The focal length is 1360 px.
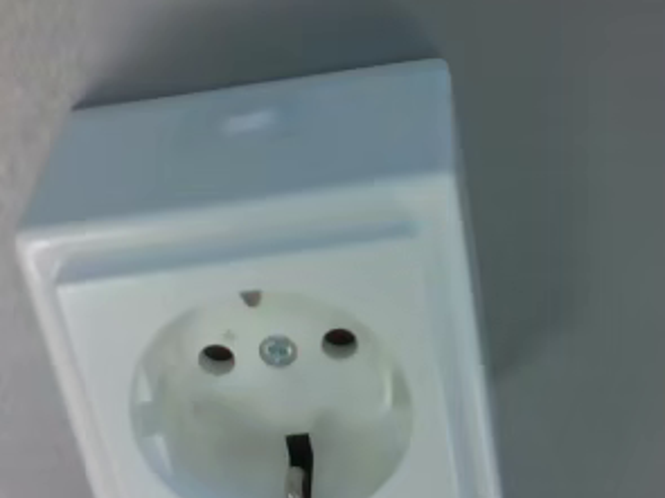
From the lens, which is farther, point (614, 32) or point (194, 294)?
point (614, 32)

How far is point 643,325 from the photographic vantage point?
239 millimetres

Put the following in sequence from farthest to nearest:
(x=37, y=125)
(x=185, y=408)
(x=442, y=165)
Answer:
1. (x=37, y=125)
2. (x=185, y=408)
3. (x=442, y=165)

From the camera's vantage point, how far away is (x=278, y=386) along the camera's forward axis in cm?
21.1

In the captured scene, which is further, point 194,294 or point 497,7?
point 497,7

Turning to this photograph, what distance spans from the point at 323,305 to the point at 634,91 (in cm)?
6.1

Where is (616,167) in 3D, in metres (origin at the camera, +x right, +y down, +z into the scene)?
(0.046, -0.013, 0.227)

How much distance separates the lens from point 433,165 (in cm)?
18.7

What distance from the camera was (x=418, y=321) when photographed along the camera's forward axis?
0.19 metres

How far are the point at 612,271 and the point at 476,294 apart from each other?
32 millimetres

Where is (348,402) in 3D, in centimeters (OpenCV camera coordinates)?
(0.2, 2.3, 20.9)

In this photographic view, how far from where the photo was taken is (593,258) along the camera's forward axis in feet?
0.77

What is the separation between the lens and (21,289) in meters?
0.24

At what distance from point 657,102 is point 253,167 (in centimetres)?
6.8

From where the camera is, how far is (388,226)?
185 mm

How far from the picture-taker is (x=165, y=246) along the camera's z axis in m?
0.19

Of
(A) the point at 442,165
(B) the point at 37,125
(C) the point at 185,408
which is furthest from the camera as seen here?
(B) the point at 37,125

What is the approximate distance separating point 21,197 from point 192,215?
0.06 m

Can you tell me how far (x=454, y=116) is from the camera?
0.734 feet

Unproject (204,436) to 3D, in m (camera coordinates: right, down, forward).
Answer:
(-0.019, 0.028, 0.208)

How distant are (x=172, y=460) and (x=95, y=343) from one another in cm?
2.2

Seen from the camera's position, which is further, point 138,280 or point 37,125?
point 37,125

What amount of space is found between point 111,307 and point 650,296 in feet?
0.32
